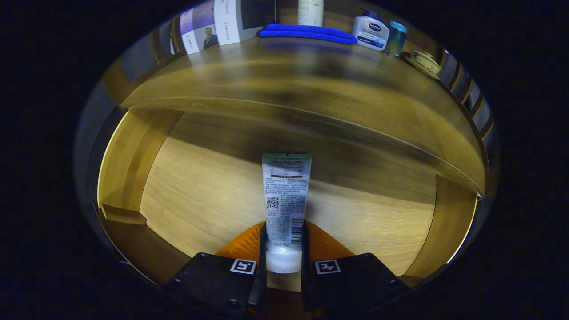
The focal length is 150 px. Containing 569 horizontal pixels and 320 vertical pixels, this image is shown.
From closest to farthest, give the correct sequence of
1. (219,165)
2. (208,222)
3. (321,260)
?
(321,260), (208,222), (219,165)

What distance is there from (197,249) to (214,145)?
0.574 ft

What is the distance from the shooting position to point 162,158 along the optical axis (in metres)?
0.18

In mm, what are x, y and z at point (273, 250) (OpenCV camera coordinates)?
(-13, 85, 106)

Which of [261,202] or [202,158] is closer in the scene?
[261,202]

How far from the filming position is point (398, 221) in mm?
144

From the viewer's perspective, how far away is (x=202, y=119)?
0.686ft

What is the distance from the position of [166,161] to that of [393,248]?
1.257 ft

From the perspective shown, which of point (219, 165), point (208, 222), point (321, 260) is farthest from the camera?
point (219, 165)

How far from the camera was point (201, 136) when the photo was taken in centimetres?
19.8

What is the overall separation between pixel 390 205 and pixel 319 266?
152 mm

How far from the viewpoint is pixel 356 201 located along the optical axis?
0.16m

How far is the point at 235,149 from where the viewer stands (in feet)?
0.62

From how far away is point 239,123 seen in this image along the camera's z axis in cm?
20.3

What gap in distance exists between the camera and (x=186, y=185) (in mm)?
170

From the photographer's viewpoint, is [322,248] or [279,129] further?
[279,129]

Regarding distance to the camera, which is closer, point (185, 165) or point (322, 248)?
point (322, 248)

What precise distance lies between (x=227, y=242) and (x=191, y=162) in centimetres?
13.9

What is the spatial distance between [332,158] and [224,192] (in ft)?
0.48

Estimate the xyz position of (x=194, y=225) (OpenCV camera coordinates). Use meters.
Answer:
(-0.126, 0.092, 0.150)

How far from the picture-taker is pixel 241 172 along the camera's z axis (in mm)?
177

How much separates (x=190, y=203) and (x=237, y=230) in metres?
0.08

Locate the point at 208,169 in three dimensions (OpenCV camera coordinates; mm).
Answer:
(-109, 5, 179)
